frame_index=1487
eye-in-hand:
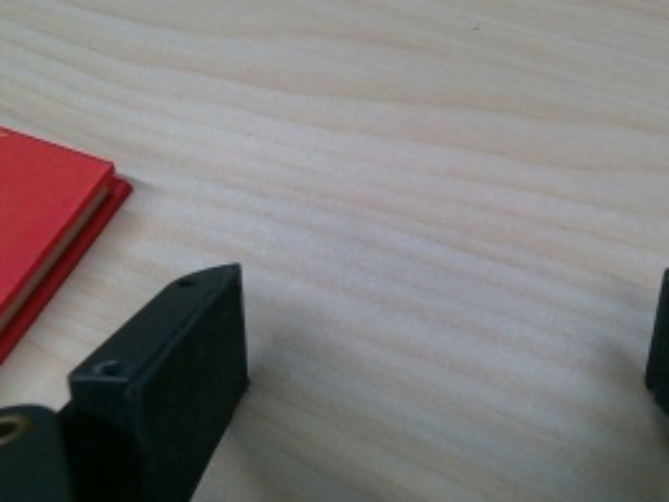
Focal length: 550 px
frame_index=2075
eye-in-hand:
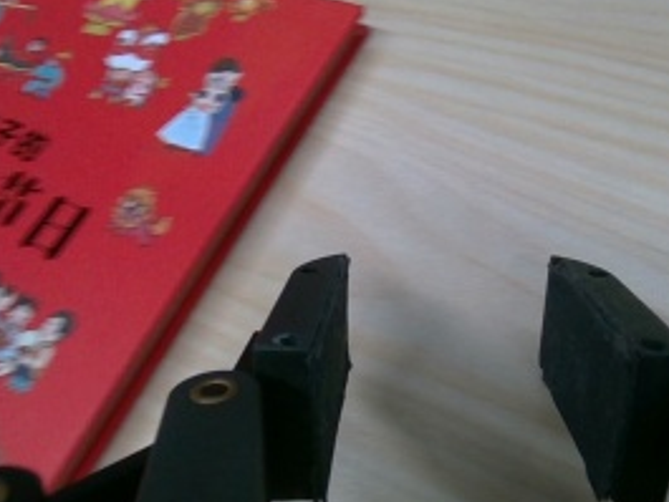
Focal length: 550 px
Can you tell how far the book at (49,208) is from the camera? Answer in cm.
15 cm
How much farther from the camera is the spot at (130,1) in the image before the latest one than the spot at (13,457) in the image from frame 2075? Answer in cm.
5 cm
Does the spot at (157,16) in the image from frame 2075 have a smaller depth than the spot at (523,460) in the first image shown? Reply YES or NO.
NO
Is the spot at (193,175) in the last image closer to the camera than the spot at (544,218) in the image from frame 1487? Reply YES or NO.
NO
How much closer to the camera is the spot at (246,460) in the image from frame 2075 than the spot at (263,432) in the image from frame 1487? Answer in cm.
4 cm
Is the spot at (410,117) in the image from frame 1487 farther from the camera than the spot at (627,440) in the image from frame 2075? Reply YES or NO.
YES
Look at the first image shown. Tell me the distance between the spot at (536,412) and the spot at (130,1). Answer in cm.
16 cm
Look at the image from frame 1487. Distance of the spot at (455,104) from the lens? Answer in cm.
13 cm
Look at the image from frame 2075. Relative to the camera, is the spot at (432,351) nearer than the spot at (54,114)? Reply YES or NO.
YES
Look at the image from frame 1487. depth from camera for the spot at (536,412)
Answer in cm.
10 cm
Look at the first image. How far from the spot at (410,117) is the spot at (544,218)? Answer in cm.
4 cm
